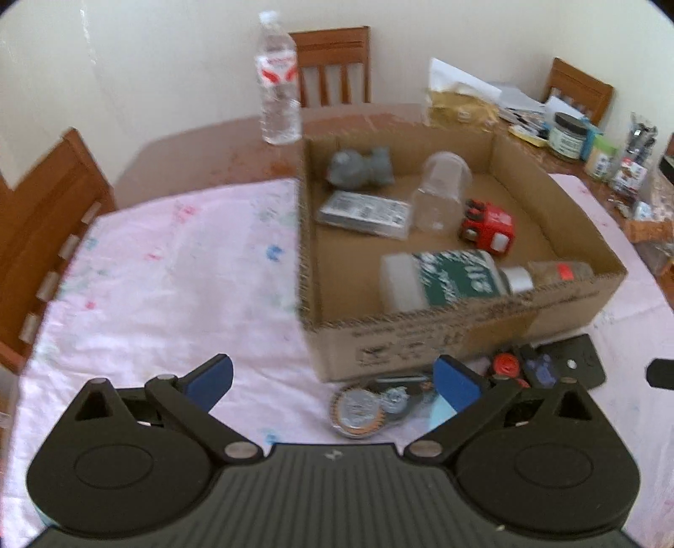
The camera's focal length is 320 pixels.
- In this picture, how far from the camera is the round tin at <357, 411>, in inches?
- 7.6 in
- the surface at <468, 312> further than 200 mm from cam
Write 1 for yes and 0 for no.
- 0
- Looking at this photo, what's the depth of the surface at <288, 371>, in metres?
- 0.222 m
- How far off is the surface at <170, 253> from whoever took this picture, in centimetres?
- 30.9 cm
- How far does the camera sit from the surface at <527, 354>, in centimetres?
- 18.9 cm
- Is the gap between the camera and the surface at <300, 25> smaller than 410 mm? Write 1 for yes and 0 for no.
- 0
